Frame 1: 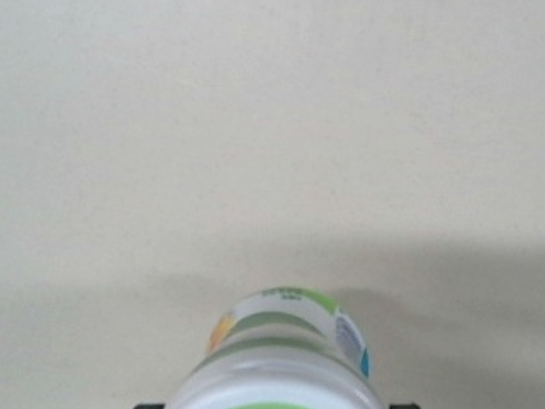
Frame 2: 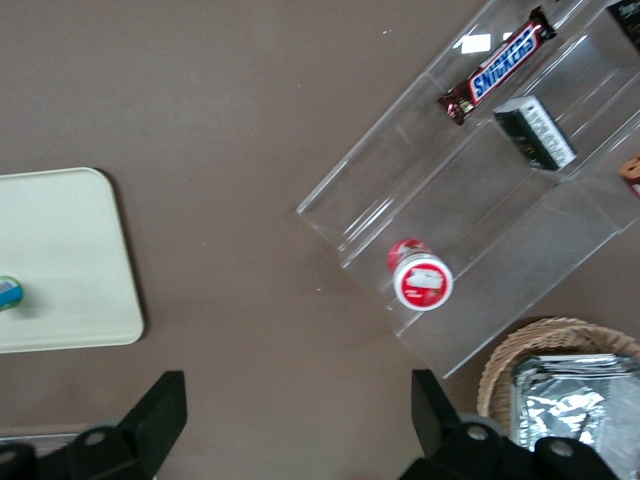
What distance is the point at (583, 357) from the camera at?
49.6 cm

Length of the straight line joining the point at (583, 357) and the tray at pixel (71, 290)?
72.3 cm

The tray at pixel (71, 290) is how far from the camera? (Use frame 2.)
57.2 cm

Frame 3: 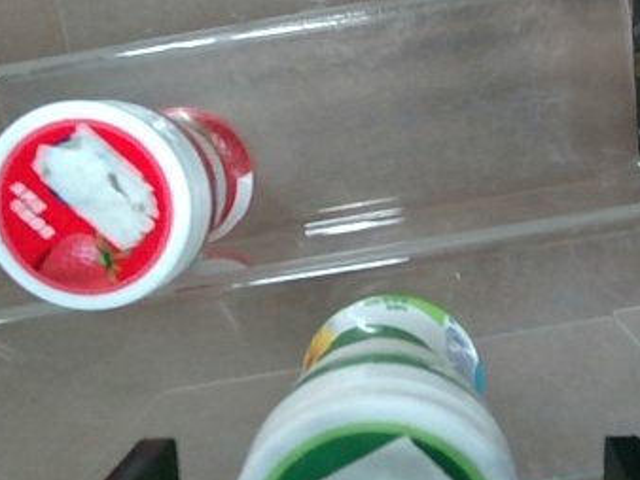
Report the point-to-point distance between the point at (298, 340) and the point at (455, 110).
10.4 cm

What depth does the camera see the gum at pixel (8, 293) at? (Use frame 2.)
55.2 cm

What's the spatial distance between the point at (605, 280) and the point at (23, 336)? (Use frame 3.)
17.1 cm

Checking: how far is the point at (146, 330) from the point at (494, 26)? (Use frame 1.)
18.0 cm

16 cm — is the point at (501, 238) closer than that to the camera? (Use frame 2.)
no

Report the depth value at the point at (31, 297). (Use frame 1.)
27.3 cm

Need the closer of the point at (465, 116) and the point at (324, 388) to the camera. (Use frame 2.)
the point at (465, 116)

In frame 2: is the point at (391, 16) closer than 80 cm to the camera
yes

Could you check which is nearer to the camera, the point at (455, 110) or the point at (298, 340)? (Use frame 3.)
the point at (298, 340)

